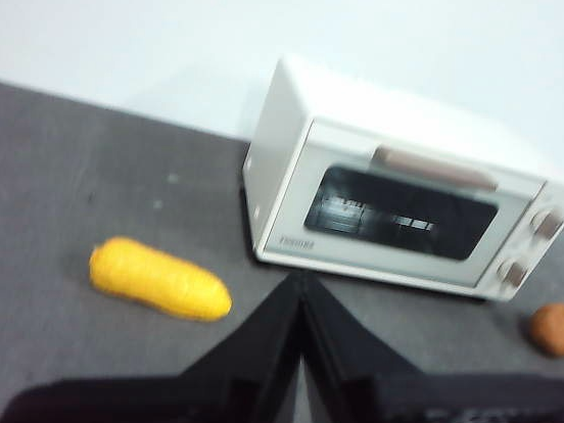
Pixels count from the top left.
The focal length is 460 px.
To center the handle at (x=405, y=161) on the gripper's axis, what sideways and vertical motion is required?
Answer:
The in-plane displacement from the gripper axis to the handle at (x=405, y=161) amounts to 0.103m to the right and 0.061m down.
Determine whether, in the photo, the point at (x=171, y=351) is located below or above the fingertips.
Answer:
In the photo, the point at (x=171, y=351) is below the fingertips.
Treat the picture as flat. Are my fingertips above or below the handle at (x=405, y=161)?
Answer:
The fingertips appear below the handle at (x=405, y=161) in the picture.
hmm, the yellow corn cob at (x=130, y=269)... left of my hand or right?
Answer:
I'd say left.
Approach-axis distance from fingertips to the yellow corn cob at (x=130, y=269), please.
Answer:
It's 0.267m.
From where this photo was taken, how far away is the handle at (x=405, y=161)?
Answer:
Roughly 0.459m from the viewpoint.
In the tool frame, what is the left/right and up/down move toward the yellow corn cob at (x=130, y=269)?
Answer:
It's 0.155m to the left and 0.142m down in the gripper's frame.
